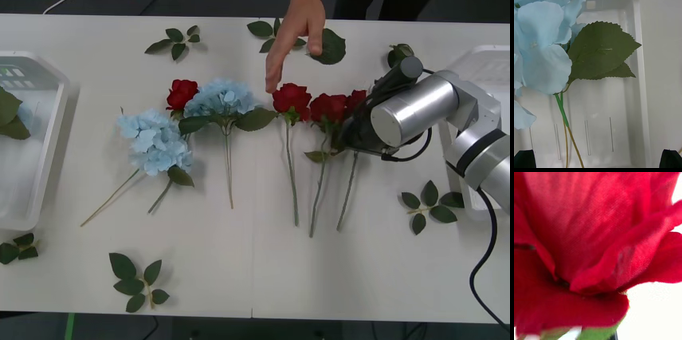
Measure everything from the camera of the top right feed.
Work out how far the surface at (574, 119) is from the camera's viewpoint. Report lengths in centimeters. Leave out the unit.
28.9
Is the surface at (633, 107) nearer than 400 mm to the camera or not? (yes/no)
Yes
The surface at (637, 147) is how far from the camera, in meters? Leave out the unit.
0.294
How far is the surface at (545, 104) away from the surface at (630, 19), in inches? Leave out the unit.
9.2
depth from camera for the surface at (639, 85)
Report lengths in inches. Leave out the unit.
10.4
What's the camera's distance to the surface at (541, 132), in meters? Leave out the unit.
0.282
